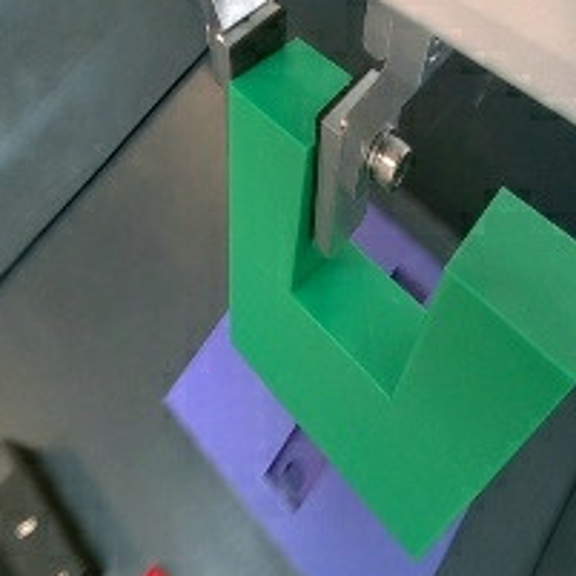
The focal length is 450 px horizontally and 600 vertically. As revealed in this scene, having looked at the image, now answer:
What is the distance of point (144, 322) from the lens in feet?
1.529

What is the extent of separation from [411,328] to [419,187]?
37.6 centimetres

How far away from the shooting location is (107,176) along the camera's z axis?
52.5 centimetres

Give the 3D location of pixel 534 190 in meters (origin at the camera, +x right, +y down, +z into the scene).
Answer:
(0.216, -0.064, 0.397)

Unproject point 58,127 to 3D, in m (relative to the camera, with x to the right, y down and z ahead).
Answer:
(-0.263, -0.138, 0.498)

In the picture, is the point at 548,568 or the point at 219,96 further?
the point at 219,96

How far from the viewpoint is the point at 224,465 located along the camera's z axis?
366 millimetres

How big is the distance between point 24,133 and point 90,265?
13.2 centimetres

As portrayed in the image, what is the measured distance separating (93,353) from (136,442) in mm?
88

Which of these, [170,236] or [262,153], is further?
[170,236]

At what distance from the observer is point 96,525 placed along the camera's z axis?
0.407 metres

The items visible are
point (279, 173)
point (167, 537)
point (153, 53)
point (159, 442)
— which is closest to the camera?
point (279, 173)

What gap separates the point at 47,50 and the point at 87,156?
3.74 inches

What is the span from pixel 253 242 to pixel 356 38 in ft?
1.185

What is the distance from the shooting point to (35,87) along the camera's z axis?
0.483 meters

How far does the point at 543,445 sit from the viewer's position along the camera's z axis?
412 mm

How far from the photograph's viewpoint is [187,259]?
48.6 centimetres

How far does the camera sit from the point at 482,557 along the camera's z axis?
387mm

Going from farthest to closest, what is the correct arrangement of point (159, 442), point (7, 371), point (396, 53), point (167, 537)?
1. point (7, 371)
2. point (159, 442)
3. point (167, 537)
4. point (396, 53)

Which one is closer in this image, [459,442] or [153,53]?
[459,442]

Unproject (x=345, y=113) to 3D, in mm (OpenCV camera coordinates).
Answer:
(14, -32, 110)

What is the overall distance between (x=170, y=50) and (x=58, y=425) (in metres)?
0.356

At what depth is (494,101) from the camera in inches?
15.21
